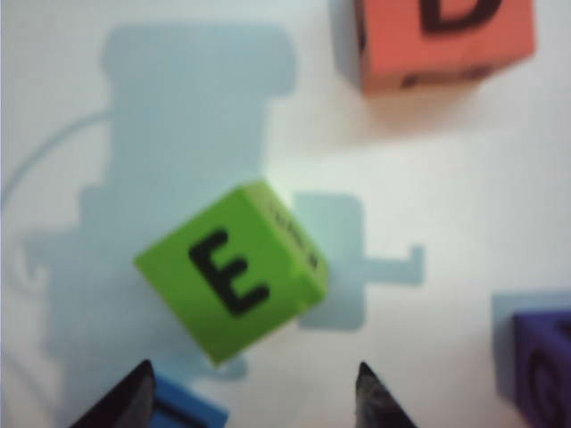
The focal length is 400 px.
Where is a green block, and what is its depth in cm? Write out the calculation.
Location: (241, 269)
Edges: (198, 215), (276, 326)
Size in pixels = √((276 − 198)² + (326 − 215)²) = 136 px
Real size ≈ 4.7 cm
Distance = focal length × real size ÷ size in pixels = 400 × 4.7 ÷ 136 = 13.8 cm
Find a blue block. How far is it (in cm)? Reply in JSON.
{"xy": [179, 409], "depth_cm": 18.6}
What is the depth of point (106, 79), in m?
0.187
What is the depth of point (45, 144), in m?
0.194
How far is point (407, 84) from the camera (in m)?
0.161
